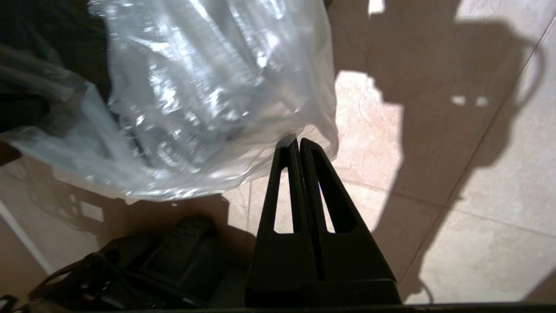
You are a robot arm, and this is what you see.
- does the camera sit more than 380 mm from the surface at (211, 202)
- yes
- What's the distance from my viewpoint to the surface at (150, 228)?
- about 674 mm
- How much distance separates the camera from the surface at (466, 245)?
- about 432 mm
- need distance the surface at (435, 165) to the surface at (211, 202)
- about 401 mm
